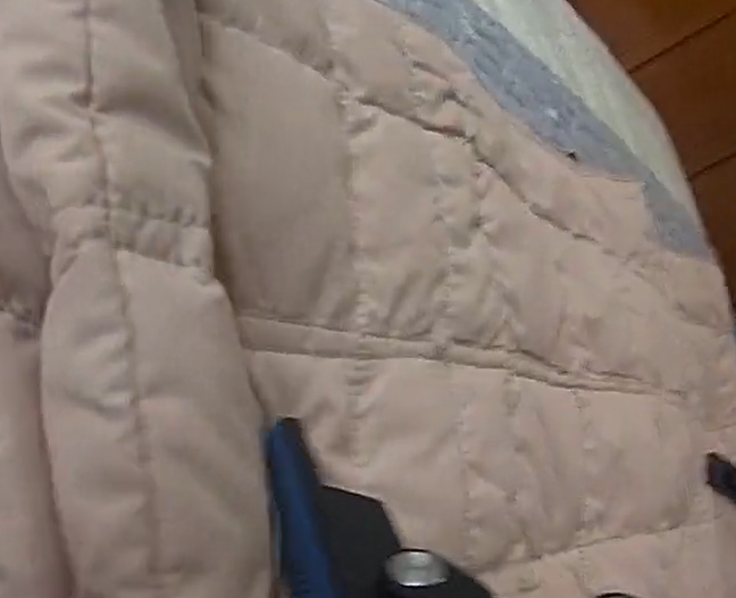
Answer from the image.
[INFO] distance from the pink quilted jacket at pixel <120, 192> to the spot at pixel <17, 397>: 1.3 inches
[INFO] the pink quilted jacket at pixel <120, 192> range from camera: 3.8 inches
[INFO] the spot at pixel <704, 160> depth: 67.5 inches
[INFO] the spot at pixel <665, 199> to the spot at pixel <69, 198> depth separation: 23.7 inches
[INFO] depth at the spot at pixel <245, 138>: 5.9 inches
